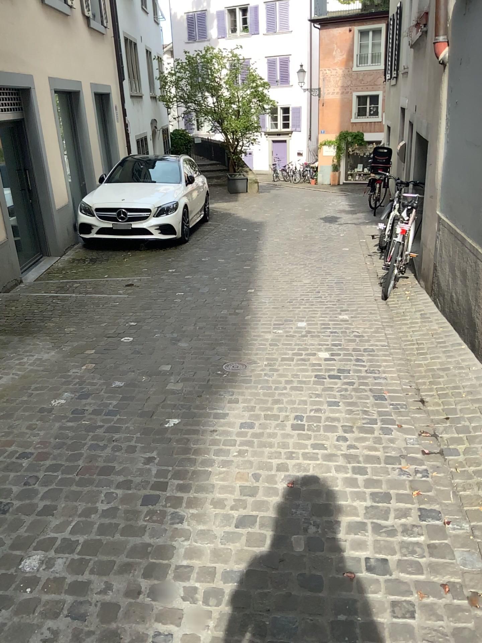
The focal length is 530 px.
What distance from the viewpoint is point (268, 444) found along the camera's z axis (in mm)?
2863

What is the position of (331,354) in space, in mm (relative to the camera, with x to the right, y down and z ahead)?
(692, 300, 4043)

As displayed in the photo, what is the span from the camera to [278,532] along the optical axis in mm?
2219

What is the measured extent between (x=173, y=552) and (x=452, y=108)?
4006mm

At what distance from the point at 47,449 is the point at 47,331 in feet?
6.74

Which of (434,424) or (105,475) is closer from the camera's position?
(105,475)

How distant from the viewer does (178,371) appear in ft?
12.6

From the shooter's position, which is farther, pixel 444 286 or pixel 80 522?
pixel 444 286

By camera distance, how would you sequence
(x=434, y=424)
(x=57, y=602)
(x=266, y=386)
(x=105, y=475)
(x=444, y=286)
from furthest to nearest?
1. (x=444, y=286)
2. (x=266, y=386)
3. (x=434, y=424)
4. (x=105, y=475)
5. (x=57, y=602)

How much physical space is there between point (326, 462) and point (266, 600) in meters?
0.90

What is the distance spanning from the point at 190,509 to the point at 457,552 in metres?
1.10

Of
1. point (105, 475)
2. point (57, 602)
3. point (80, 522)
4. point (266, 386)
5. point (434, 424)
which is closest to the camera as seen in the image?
point (57, 602)

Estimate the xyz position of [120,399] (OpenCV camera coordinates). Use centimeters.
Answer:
(-76, 54, 342)

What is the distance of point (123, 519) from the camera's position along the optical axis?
2.31 metres

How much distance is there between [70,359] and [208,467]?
6.17 feet

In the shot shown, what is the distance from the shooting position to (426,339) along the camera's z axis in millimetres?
4188

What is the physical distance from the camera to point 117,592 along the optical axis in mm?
1940

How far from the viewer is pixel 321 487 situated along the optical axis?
98.3 inches

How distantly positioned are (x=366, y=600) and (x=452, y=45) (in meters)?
4.13

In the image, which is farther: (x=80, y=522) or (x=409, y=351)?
(x=409, y=351)

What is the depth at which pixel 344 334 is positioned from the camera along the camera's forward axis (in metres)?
4.44

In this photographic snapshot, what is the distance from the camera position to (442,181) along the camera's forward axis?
4.70m

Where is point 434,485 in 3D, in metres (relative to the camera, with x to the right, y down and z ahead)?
(0.90, 0.79, 2.49)
